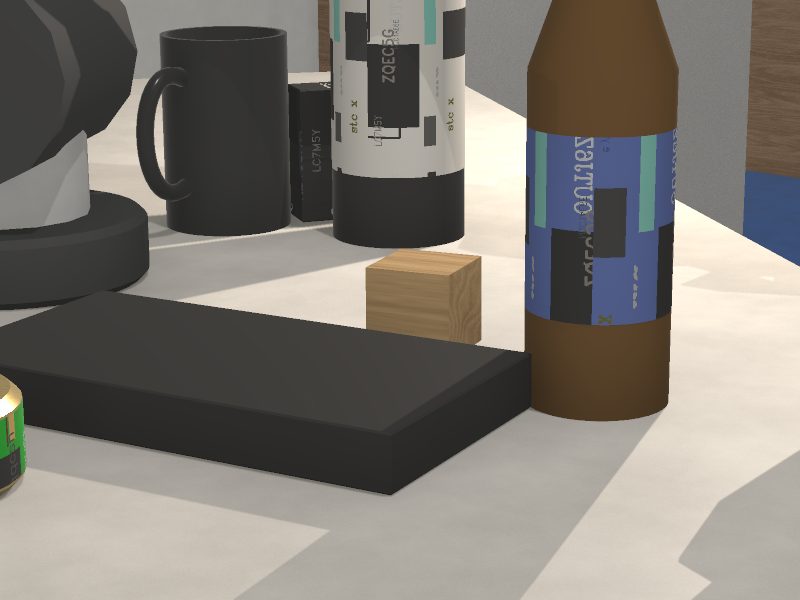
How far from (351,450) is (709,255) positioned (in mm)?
406

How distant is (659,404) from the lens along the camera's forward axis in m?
0.77

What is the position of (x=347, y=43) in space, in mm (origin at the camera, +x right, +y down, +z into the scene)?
(-29, -141, 1033)

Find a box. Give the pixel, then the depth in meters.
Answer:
(260,388), 0.721 meters

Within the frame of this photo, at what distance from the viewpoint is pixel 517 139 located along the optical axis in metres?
1.39

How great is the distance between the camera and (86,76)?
931mm

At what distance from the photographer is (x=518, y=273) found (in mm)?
993

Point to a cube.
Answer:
(426, 295)

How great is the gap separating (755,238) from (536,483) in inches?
139.11

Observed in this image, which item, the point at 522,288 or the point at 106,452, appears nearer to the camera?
the point at 106,452

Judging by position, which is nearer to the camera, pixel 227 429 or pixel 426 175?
pixel 227 429

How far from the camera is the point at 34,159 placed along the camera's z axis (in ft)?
2.99

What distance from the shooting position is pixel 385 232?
1.05 meters

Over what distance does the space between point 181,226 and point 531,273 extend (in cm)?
38.0

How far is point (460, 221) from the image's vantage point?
3.513ft

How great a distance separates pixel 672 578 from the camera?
23.69 inches

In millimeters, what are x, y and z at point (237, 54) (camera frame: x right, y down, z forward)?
(-91, -138, 1058)

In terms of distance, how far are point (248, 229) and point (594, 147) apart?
1.292 ft

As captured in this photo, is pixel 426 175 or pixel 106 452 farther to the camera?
pixel 426 175
